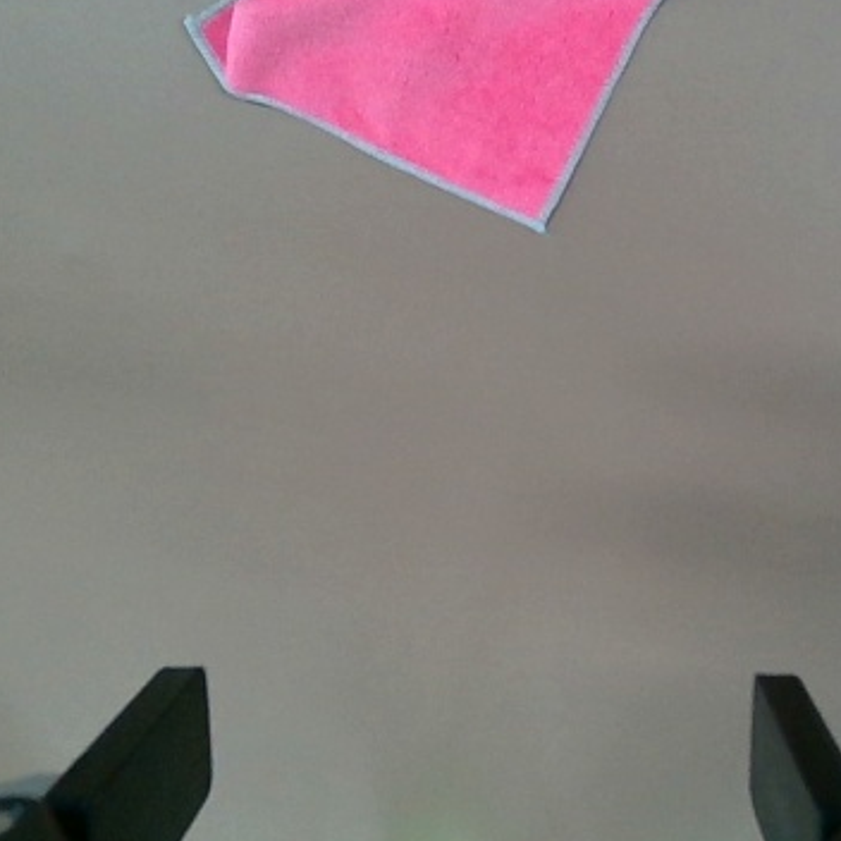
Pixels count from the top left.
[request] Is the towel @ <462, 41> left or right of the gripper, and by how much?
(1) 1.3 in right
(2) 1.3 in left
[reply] (2) 1.3 in left
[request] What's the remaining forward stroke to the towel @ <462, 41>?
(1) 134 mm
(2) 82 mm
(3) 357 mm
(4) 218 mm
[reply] (3) 357 mm
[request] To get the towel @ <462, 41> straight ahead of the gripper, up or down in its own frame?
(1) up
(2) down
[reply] (1) up
